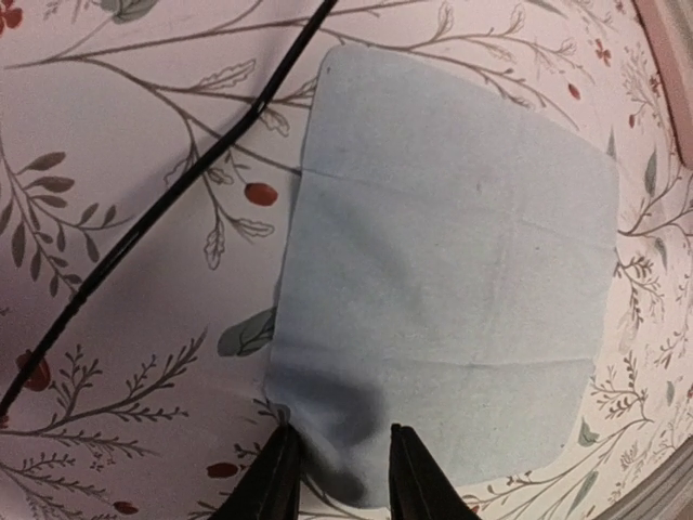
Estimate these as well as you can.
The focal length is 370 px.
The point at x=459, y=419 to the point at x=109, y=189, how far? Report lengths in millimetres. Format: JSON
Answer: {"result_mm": 125}
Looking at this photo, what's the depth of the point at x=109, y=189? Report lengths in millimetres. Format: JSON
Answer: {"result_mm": 77}
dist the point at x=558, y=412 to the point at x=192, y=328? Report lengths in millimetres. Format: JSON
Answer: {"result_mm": 143}
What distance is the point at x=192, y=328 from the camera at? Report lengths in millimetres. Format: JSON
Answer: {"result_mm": 86}
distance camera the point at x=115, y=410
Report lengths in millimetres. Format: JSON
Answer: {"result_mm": 80}
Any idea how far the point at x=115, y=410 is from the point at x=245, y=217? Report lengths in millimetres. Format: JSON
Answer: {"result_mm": 63}
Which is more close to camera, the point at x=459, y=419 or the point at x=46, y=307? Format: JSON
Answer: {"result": "point at x=46, y=307"}
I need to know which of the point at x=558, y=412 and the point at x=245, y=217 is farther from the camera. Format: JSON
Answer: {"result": "point at x=558, y=412"}
